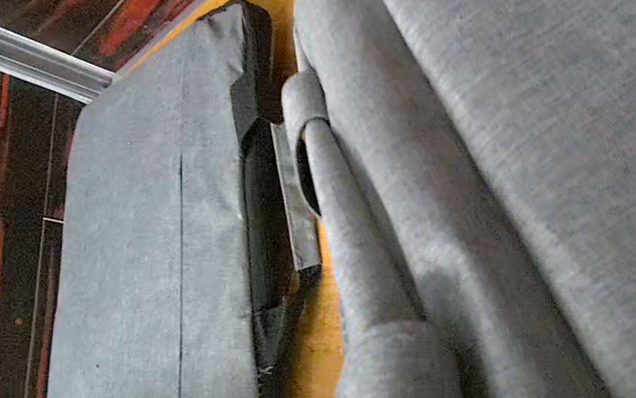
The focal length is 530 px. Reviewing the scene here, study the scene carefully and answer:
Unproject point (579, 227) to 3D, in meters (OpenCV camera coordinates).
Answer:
(0.049, 0.005, 0.092)

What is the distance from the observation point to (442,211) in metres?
0.11

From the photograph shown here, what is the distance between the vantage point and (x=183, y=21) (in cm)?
71.4

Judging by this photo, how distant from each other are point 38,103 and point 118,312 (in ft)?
1.56

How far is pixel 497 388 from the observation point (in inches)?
3.46

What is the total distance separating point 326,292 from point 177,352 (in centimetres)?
12.0

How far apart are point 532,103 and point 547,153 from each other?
13mm

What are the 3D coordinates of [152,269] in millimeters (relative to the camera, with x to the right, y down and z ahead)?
(-128, 56, 448)

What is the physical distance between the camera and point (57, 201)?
828 mm

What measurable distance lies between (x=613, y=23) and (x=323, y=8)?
91 mm

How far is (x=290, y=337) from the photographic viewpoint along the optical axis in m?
0.37

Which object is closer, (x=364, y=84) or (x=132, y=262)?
(x=364, y=84)

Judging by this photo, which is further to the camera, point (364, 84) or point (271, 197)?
point (271, 197)

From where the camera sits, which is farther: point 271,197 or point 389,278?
point 271,197

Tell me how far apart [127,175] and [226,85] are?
144 mm

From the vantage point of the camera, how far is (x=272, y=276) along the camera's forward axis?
37.1 centimetres

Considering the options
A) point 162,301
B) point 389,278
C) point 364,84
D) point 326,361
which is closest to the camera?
point 389,278

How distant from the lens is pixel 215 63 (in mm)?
449

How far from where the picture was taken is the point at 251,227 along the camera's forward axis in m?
0.38

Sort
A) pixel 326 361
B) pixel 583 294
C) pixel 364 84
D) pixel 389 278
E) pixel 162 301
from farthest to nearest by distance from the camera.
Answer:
pixel 162 301 → pixel 326 361 → pixel 364 84 → pixel 389 278 → pixel 583 294

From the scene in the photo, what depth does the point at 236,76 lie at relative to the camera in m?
0.43

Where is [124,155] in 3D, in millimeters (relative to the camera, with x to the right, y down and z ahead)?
(-168, -30, 526)

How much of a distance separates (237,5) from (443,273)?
15.74 inches
